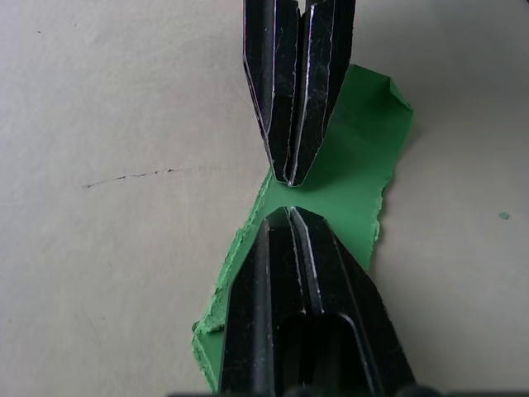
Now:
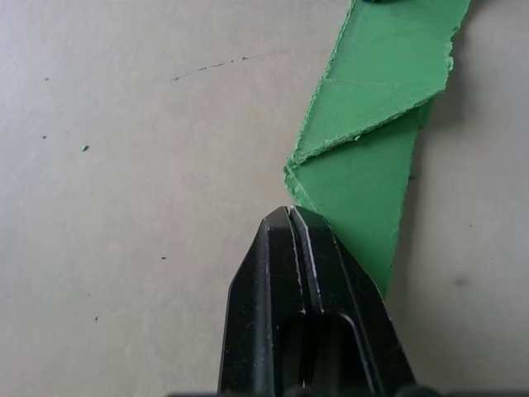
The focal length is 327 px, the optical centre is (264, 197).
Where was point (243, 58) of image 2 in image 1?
[169, 170]
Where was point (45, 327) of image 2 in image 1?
out of view
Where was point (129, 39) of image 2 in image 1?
[42, 130]
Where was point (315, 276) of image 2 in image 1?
on the gripper
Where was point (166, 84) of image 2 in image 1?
[75, 192]
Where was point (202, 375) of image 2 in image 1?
out of view
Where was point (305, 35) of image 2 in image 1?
[240, 150]
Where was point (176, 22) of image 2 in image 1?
[100, 118]
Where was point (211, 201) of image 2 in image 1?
[103, 353]
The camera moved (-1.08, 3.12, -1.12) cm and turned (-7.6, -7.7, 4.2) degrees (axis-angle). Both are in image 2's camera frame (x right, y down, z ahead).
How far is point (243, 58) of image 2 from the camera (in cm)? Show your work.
In image 1: (169, 170)
Lens distortion: small
Without the rotation = (169, 170) rotated by (7.6, 7.7, -4.2) degrees = (211, 132)
Disparity in y = 132 - 58 = 74 px
Pixels from centre = 132 - 197 = -65 px
Depth = (focal length * move down - pixels from centre * move ahead) / disparity = (327 * 3.12 - (-65) * (-1.12)) / 74 = (1020.24 - 72.8) / 74 = 947.44 / 74 = 12.8 cm
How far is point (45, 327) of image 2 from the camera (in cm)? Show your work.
In image 1: out of view, so can't triangulate
Depth by eye ~ 9.9 cm
